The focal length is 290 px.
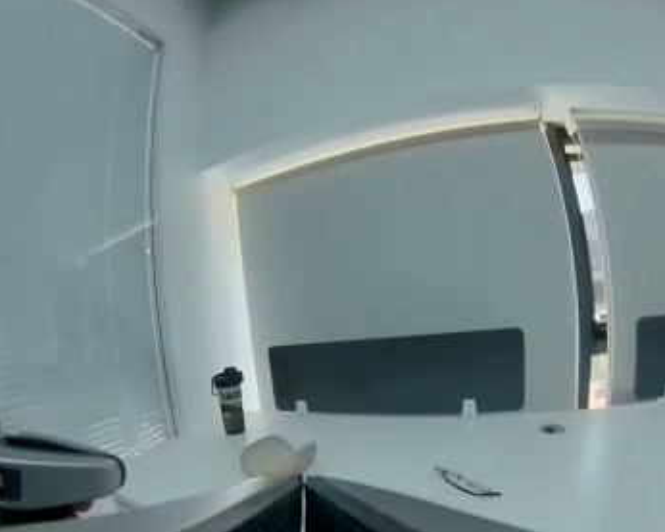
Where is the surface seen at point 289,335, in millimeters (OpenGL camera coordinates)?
(-177, -281, -1156)

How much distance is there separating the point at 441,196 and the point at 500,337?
546 millimetres

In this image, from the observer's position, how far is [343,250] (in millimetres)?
1138

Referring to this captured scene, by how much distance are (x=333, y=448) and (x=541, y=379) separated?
764 mm

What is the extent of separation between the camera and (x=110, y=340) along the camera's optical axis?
0.689 meters

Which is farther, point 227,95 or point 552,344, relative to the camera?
point 227,95

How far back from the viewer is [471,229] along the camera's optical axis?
1.007m

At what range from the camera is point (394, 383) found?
818 mm

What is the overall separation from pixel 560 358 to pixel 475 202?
2.024 ft

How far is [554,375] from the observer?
2.754 ft

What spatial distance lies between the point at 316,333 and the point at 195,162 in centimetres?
88.9

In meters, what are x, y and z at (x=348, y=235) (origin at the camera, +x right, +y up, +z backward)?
(0.063, 0.119, -1.140)

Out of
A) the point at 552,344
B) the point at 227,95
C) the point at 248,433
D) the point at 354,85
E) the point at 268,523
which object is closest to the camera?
the point at 268,523

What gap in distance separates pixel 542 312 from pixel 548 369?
0.200 m

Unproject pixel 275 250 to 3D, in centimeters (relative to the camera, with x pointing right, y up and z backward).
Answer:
(-23.8, 6.9, -122.9)

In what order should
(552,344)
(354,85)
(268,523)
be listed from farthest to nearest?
(354,85)
(552,344)
(268,523)

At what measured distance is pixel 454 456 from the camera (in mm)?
535

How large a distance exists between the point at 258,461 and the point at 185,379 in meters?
0.513

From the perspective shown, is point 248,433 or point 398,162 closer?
point 248,433

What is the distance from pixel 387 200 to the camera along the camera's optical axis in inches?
43.92

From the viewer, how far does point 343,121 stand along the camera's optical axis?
1073mm

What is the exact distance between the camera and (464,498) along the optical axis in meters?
0.384

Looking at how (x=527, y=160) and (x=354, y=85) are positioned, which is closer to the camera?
(x=527, y=160)
